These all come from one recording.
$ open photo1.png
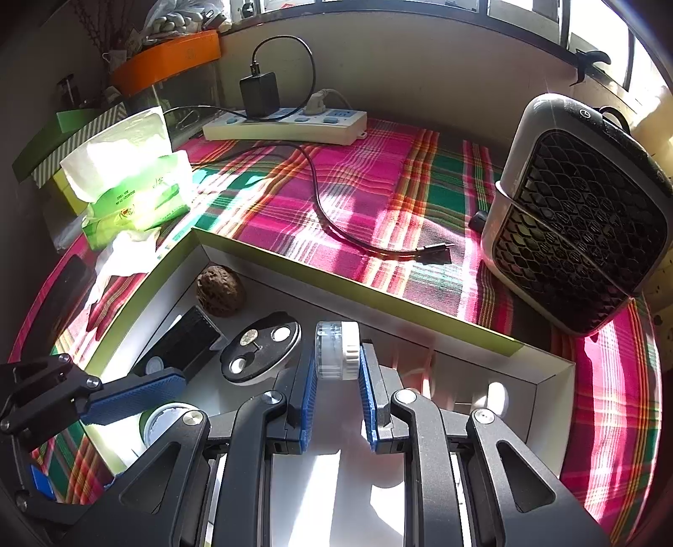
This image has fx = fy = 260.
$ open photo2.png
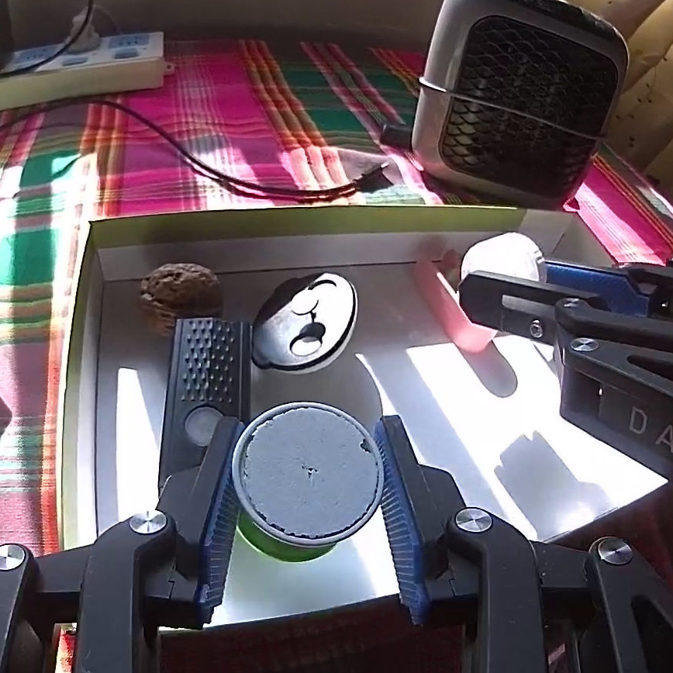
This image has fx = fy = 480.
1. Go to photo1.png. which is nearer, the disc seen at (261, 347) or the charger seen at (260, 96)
Between the disc seen at (261, 347) and the charger seen at (260, 96), the lens is nearest to the disc.
